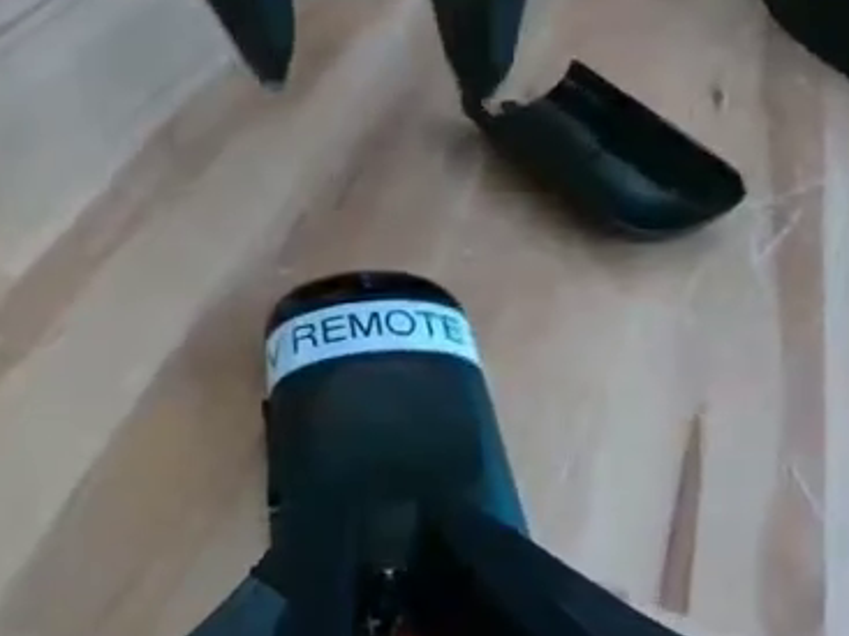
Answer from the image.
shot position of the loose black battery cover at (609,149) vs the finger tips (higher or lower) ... higher
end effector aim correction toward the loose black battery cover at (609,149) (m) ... right 0.059, then up 0.045
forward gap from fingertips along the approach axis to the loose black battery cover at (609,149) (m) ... 0.102
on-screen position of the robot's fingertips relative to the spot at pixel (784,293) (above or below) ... below
